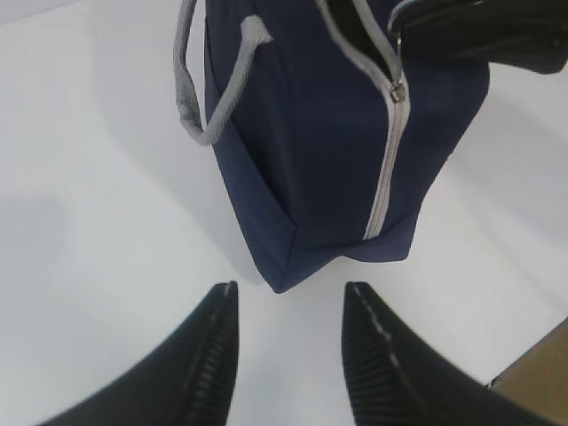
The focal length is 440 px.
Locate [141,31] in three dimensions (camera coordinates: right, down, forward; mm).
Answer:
(-158, -185, 488)

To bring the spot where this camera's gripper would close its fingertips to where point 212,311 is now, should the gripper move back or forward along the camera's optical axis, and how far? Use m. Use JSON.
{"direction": "back", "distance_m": 0.024}

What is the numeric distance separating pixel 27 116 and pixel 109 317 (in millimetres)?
217

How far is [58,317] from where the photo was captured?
347 millimetres

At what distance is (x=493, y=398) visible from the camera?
0.069m

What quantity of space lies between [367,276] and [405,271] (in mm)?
35

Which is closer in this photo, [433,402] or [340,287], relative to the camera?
[433,402]

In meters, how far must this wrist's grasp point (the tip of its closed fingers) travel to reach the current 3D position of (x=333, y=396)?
0.256

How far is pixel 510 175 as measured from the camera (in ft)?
1.478

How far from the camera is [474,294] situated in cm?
39.0

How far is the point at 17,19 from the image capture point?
0.476 m

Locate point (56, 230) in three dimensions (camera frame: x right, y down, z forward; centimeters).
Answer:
(-19.5, 2.7, 37.8)

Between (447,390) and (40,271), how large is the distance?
370 millimetres

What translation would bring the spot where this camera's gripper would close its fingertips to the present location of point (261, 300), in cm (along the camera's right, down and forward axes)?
(-2.1, 5.4, 24.8)

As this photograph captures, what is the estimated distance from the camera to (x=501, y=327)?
1.244 feet

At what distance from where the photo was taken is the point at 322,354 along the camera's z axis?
35.5cm

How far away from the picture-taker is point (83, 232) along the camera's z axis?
379mm

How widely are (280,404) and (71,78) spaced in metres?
0.370

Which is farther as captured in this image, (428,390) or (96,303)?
(96,303)

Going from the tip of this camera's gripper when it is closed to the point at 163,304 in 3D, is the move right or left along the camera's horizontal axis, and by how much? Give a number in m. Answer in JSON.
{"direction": "left", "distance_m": 0.101}

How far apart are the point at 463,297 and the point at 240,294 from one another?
0.641 ft

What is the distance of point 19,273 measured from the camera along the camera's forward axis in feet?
1.177

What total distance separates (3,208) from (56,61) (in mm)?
168

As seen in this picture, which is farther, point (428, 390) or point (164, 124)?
point (164, 124)

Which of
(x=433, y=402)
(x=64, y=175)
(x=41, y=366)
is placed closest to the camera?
(x=433, y=402)

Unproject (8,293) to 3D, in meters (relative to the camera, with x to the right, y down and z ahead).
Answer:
(-0.220, 0.076, 0.351)

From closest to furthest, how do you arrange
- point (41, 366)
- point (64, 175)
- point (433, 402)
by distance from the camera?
point (433, 402) < point (41, 366) < point (64, 175)
